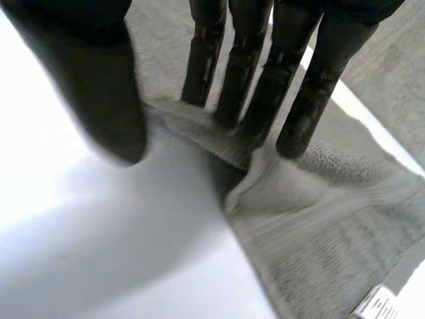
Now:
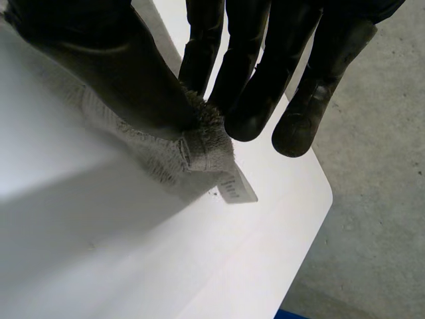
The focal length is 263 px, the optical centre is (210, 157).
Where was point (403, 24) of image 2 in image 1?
out of view
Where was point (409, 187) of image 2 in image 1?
out of view
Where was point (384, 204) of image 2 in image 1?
out of view
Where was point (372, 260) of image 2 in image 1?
out of view
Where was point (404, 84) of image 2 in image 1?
out of view
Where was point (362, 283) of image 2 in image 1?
out of view
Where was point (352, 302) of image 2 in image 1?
out of view
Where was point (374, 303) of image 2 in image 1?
out of view
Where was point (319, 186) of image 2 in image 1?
out of view
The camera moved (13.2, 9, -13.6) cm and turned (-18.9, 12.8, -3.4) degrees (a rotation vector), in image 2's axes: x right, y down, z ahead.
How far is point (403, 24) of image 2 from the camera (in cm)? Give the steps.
In image 1: out of view, so can't triangulate
Depth ~ 55.6 cm
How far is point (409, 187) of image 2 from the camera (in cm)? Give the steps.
In image 1: out of view, so can't triangulate
Depth ~ 64.6 cm
